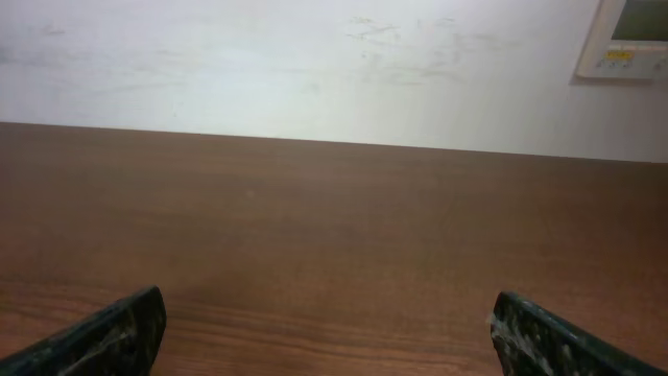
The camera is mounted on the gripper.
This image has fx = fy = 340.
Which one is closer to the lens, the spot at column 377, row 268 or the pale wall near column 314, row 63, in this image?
the spot at column 377, row 268
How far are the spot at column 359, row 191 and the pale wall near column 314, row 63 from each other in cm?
23.7 cm
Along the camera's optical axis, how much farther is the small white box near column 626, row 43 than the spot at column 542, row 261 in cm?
13.0 cm
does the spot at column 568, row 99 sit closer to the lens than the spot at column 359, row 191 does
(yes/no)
no
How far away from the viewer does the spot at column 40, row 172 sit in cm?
50.0 cm
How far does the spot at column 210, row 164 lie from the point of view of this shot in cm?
54.0 cm
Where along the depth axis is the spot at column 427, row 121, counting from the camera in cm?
59.3 cm
